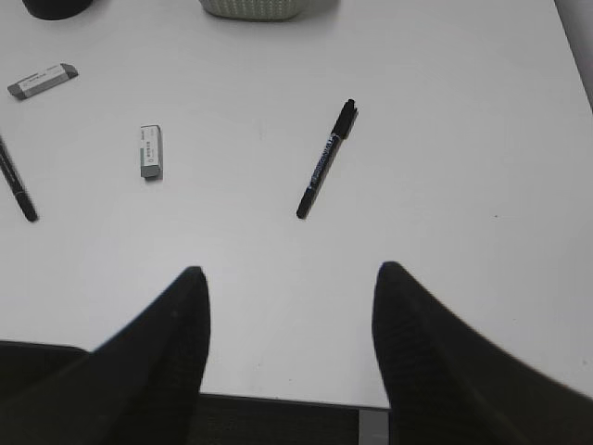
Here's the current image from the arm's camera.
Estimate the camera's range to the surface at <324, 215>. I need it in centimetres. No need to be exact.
Roughly 38 cm.
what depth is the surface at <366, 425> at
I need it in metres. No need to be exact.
Depth: 0.30 m.
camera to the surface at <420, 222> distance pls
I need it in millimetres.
About 376 mm.
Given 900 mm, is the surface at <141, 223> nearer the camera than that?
yes
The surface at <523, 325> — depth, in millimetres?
Roughly 333 mm from the viewpoint.
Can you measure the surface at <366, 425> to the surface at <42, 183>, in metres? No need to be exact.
Best guess: 0.33 m.
